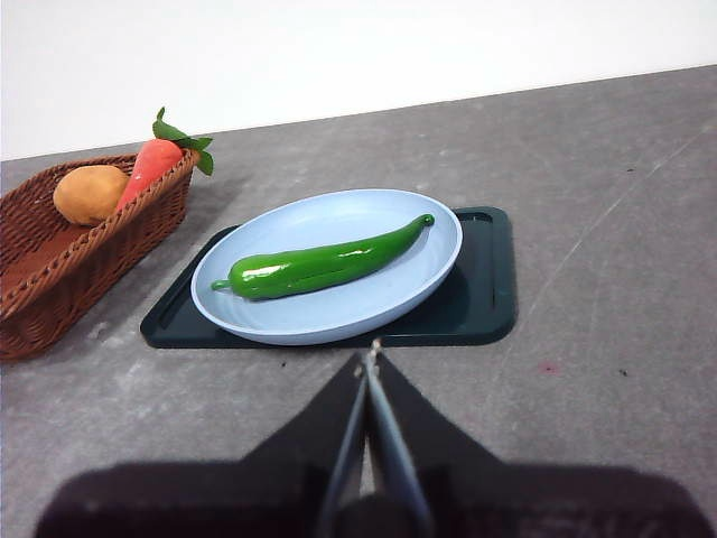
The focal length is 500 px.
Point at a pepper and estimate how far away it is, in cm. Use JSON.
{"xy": [318, 263], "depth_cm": 36.2}
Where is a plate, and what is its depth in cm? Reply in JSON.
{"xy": [420, 269], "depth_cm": 36.8}
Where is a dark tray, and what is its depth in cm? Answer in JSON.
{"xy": [487, 280], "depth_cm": 34.8}
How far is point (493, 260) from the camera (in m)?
0.36
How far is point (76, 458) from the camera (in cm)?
28.7
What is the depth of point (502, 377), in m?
0.28
